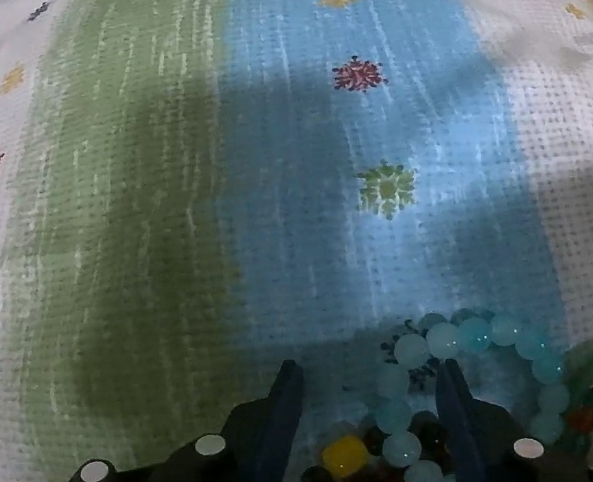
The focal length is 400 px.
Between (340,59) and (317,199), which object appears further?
(340,59)

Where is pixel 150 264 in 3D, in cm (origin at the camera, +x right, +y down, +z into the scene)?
(-5.3, 0.7, 13.6)

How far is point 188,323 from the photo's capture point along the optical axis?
0.129 meters

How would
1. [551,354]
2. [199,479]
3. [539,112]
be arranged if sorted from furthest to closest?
1. [539,112]
2. [551,354]
3. [199,479]

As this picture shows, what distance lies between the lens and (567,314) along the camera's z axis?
4.65 inches

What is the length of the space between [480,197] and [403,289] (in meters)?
0.046

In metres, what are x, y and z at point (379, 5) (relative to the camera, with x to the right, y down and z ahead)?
(0.035, -0.117, 0.169)

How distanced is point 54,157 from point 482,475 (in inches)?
7.64

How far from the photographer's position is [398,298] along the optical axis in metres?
0.127

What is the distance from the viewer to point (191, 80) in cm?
16.2

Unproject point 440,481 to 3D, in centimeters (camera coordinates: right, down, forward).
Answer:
(4.3, 7.5, 10.3)

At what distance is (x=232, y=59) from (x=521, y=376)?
0.567 feet

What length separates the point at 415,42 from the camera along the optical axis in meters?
0.160

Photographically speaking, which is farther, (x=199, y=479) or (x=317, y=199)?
(x=317, y=199)

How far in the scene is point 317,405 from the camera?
4.69 inches

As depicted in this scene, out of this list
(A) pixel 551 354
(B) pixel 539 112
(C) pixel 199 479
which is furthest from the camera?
(B) pixel 539 112

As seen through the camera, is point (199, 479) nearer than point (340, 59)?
Yes

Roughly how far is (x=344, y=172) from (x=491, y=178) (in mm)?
56

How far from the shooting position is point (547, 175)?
13.4cm

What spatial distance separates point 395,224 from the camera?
0.441 ft

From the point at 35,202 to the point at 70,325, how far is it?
6.0 centimetres

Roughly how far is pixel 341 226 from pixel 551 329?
0.084 m

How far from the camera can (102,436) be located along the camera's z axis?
11.7cm
